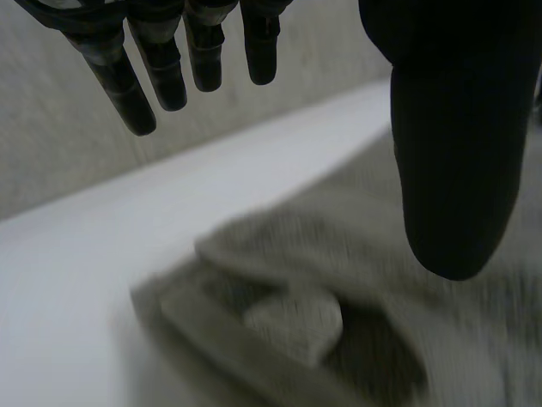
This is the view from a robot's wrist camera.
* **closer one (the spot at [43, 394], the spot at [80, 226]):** the spot at [43, 394]
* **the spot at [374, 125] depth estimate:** 64.4 cm
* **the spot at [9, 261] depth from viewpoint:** 42.2 cm
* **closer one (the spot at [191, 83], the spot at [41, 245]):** the spot at [41, 245]
